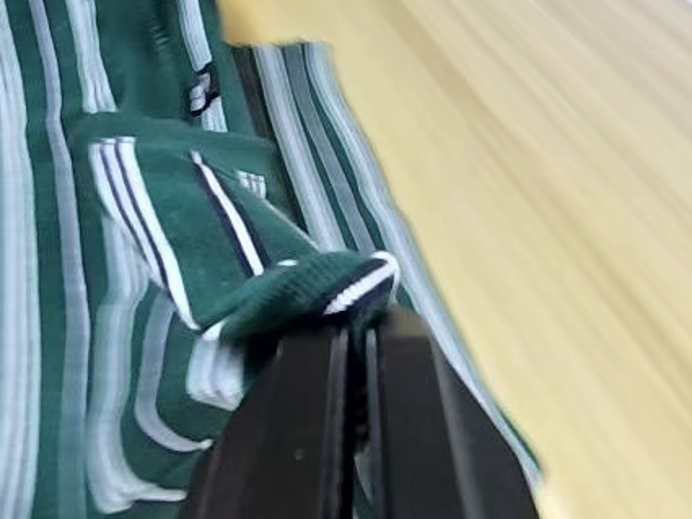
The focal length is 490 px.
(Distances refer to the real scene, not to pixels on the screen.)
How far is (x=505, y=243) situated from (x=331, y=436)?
0.230 metres

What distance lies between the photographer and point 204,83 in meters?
0.265

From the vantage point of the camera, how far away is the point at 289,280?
8.4 cm

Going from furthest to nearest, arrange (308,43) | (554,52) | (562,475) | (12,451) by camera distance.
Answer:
(554,52), (308,43), (562,475), (12,451)

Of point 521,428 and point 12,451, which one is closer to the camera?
point 12,451

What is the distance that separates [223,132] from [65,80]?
79 mm

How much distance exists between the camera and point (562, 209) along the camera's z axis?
12.01 inches

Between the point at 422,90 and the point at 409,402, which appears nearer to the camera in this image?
the point at 409,402

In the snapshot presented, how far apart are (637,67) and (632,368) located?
0.378 m

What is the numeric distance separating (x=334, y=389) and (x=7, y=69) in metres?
0.261

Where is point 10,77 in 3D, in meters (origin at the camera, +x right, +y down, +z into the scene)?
(-0.158, -0.086, 0.240)

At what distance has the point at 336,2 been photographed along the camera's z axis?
39.7cm

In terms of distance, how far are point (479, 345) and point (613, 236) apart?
5.62 inches

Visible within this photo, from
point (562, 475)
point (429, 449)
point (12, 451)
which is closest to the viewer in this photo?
point (429, 449)

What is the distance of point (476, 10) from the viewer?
0.462m

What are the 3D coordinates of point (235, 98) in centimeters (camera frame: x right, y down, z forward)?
(-6.0, -8.8, 27.4)

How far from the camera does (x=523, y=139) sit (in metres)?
0.346

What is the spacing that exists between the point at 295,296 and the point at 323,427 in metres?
0.026

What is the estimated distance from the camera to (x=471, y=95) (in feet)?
1.193

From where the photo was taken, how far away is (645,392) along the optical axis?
0.229 meters

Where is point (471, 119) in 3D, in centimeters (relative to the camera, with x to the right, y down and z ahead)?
(8.7, -9.7, 34.2)

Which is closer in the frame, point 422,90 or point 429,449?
point 429,449

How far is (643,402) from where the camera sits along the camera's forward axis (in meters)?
0.225
